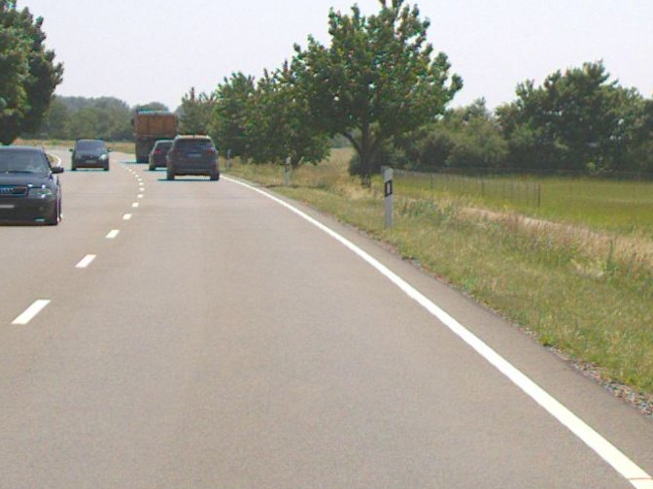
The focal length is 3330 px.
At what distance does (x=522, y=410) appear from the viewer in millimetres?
18556

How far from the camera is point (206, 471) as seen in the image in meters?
15.0

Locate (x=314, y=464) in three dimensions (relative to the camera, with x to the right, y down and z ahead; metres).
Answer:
(-0.06, 1.01, 15.47)

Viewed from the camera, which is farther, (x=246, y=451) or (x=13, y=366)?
(x=13, y=366)

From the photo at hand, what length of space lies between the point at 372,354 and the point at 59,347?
2.26m

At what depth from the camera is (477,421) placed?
700 inches

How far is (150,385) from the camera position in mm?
19772

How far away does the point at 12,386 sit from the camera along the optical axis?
19.6 metres

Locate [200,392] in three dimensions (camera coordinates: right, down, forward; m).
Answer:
(-0.73, 0.86, 19.49)

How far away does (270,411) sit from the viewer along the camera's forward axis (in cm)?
1830

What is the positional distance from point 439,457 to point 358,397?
11.5 feet

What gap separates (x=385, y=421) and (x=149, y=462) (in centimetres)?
253

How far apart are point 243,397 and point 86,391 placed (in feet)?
3.47

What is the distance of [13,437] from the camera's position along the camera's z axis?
54.5ft

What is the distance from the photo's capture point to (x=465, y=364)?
72.7ft

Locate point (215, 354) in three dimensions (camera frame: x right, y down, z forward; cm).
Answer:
(-76, 75, 2286)

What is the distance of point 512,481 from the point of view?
1479cm

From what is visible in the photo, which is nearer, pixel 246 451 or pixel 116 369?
pixel 246 451

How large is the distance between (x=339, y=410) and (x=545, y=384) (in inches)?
95.5

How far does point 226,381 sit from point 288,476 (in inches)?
223
